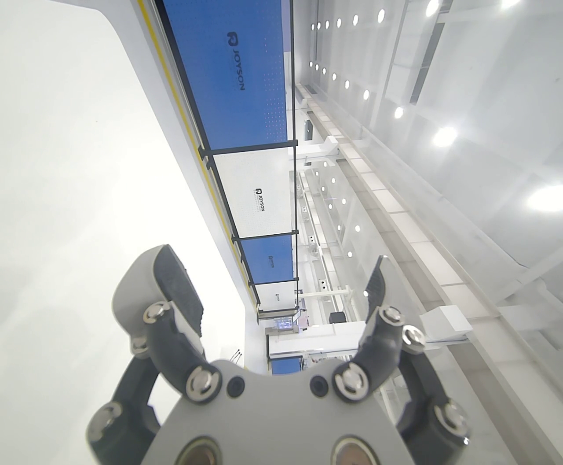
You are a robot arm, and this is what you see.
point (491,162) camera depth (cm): 251.3
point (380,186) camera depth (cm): 447.9
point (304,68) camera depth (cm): 720.4
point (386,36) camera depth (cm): 390.7
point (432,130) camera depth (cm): 332.0
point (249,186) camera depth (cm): 227.2
